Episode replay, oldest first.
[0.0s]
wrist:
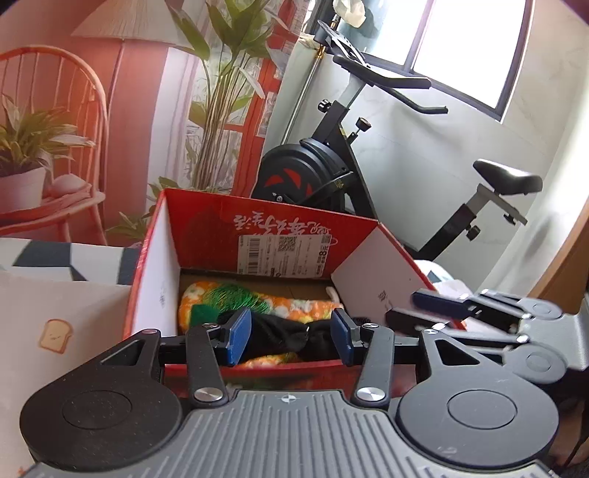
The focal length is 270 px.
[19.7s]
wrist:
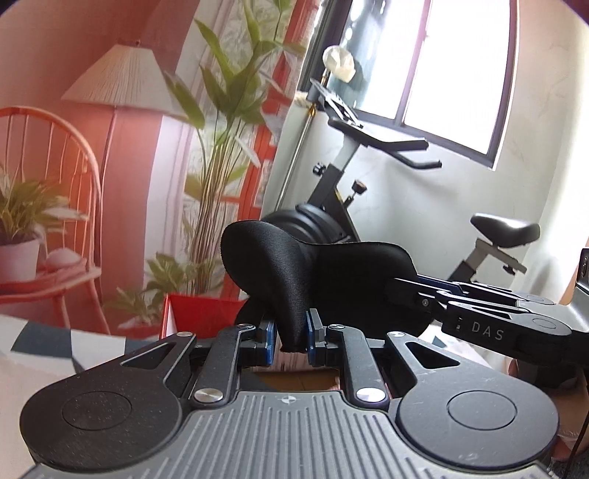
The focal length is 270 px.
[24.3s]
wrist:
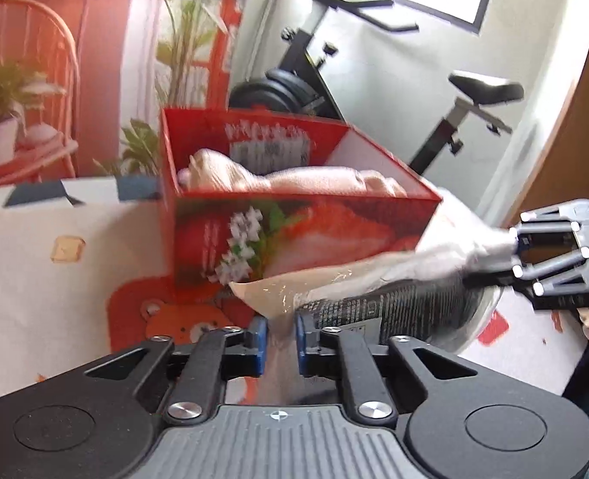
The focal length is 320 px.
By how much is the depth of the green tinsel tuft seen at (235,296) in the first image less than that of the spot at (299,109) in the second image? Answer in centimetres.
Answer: 97.0
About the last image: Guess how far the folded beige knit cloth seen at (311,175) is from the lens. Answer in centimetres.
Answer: 32.6
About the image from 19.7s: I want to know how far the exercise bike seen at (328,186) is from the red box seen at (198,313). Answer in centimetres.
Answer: 83.1
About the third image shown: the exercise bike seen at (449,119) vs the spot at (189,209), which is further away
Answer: exercise bike seen at (449,119)
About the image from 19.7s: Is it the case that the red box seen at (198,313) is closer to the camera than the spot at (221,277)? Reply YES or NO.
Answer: YES
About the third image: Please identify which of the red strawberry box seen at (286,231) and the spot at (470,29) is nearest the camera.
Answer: red strawberry box seen at (286,231)
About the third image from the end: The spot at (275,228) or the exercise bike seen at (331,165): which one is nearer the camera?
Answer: spot at (275,228)
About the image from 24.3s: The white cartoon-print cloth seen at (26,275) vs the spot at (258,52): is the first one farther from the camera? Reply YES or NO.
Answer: NO
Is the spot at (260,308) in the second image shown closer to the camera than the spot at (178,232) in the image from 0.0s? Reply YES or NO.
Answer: YES
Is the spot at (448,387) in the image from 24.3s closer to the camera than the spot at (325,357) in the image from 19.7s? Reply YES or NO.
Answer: YES
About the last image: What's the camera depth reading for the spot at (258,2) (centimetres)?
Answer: 120.3
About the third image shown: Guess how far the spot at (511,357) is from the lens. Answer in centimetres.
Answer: 35.3
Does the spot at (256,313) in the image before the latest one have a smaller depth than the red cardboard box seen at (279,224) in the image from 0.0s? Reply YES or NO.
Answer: YES
